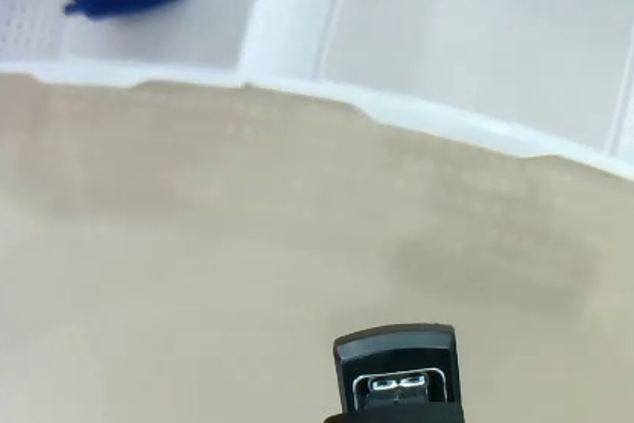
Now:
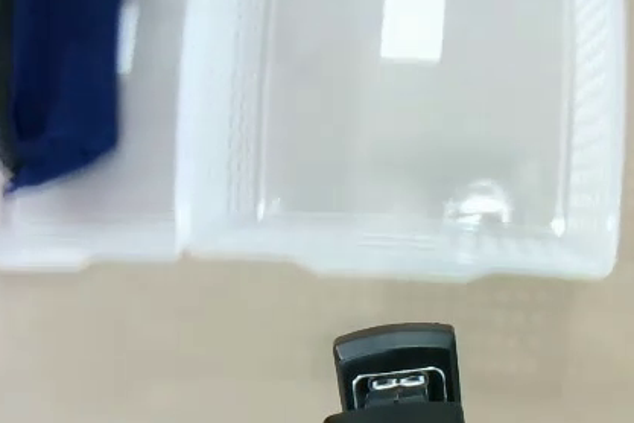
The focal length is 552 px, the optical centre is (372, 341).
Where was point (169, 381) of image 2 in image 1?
[186, 232]
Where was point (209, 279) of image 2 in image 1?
[251, 133]
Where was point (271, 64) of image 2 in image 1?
out of view
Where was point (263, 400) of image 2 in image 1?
[280, 266]
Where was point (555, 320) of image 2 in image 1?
[589, 237]
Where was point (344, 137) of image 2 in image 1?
[416, 20]
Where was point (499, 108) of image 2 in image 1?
[571, 26]
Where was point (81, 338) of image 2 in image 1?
[103, 178]
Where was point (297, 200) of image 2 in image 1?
[358, 70]
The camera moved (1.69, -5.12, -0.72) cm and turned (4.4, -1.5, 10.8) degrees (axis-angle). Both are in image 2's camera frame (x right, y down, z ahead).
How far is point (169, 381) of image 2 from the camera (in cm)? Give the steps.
Same point in image 1: (186, 232)
Lens distortion: too large to triangulate
Depth by eye ≈ 37.7 cm
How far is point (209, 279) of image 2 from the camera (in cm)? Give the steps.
Same point in image 1: (251, 133)
Lens distortion: too large to triangulate
Depth by eye ≈ 35.4 cm
